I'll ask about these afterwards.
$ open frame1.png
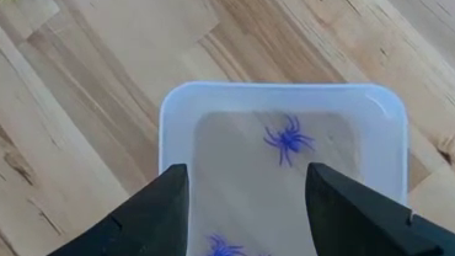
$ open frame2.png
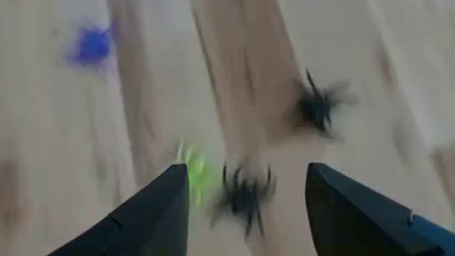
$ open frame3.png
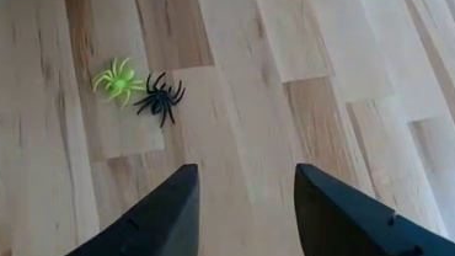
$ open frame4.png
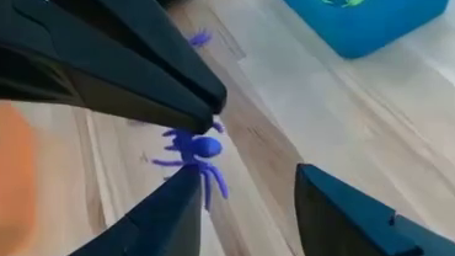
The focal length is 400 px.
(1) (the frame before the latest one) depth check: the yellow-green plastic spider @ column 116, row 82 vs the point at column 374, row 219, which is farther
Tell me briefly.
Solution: The yellow-green plastic spider @ column 116, row 82, it's more distant.
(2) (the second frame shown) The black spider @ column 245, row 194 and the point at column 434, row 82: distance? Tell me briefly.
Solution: approx 0.104 m
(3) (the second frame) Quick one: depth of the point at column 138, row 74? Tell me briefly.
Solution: Roughly 0.200 m from the viewpoint.
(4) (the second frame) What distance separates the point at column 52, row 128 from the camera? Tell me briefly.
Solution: Looks like 0.195 m.
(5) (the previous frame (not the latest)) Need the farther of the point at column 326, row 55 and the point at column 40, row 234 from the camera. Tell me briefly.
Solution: The farther one is the point at column 326, row 55.
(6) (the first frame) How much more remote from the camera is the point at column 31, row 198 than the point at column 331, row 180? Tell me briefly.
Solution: Something like 0.189 m.
